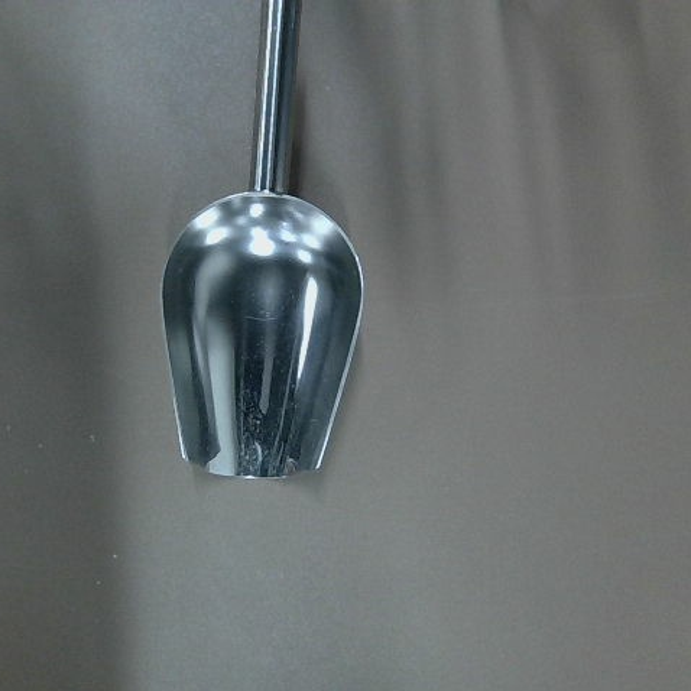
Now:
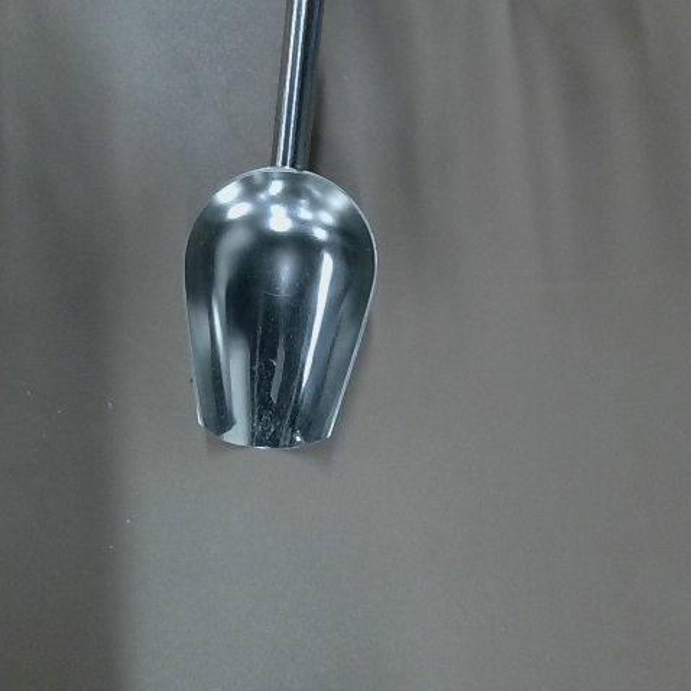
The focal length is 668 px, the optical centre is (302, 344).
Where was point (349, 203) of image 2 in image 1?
[332, 226]
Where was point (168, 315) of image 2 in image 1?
[150, 343]
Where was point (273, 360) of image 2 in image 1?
[259, 386]
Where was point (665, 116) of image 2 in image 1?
[665, 118]
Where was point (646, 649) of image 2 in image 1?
[651, 672]
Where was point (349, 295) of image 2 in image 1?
[335, 319]
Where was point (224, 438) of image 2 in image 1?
[210, 469]
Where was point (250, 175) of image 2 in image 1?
[229, 200]
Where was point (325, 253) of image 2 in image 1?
[310, 276]
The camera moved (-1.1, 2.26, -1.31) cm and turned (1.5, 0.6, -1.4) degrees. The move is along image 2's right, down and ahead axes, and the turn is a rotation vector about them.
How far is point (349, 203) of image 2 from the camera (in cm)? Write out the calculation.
Match in image 1: (332, 226)
Lens distortion: small
Without the rotation = (332, 226) rotated by (-1.5, -0.6, 1.4) degrees = (328, 245)
Shift in y = 245 - 203 = 42 px
Pixels from centre = 245 - 344 = -99 px
Depth = (focal length · move down - pixels from centre · move ahead) / shift = (668 · 2.26 - (-99) · (-1.31)) / 42 = (1509.68 - 129.69) / 42 = 1379.99 / 42 = 32.9 cm
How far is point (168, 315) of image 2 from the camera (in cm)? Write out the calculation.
Match in image 1: (150, 343)
Lens distortion: small
Without the rotation = (150, 343) rotated by (-1.5, -0.6, 1.4) degrees = (142, 357)
Shift in y = 357 - 315 = 42 px
Pixels from centre = 357 - 344 = 13 px
Depth = (focal length · move down - pixels from centre · move ahead) / shift = (668 · 2.26 - 13 · (-1.31)) / 42 = (1509.68 - (-17.03)) / 42 = 1526.71 / 42 = 36.4 cm
